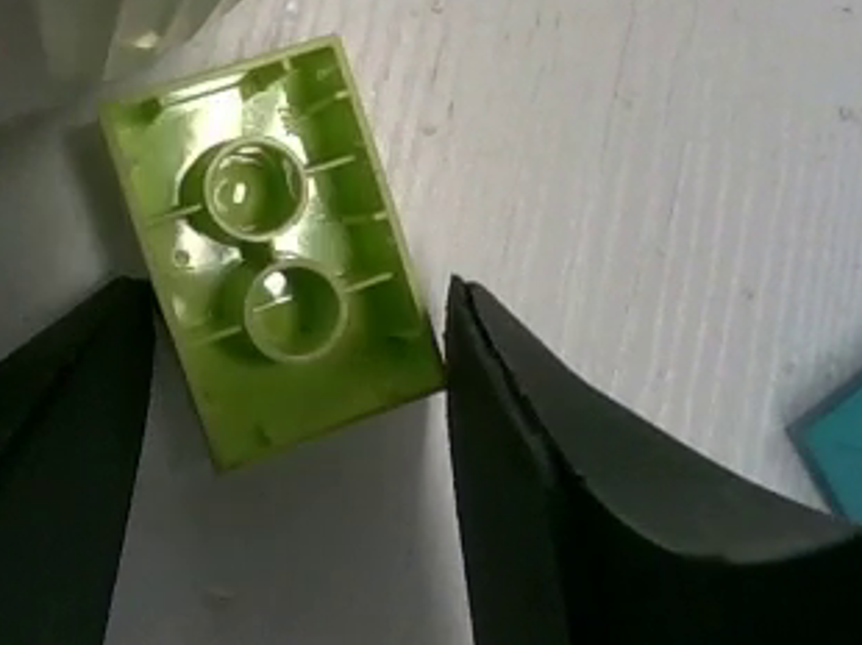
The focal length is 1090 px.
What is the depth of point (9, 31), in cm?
7.1
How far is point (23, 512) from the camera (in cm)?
9.3
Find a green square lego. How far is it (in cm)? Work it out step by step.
Location: (251, 182)
Endpoints: (217, 72), (332, 429)
Size in pixels = sqrt((332 - 217)^2 + (429 - 72)^2) = 375 px
Real size: about 4.7 cm
Distance = focal length * real size / size in pixels = 1090 * 4.7 / 375 = 13.7 cm
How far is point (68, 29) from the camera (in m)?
0.08
